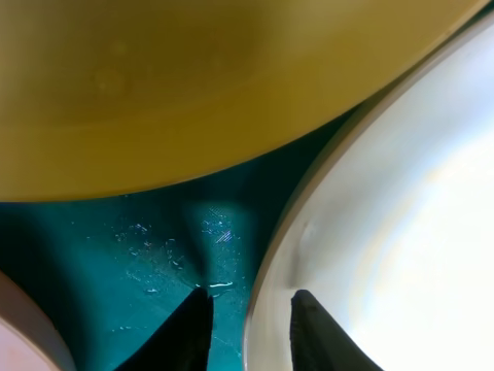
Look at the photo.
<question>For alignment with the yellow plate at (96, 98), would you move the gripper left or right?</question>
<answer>Left, judging by the image.</answer>
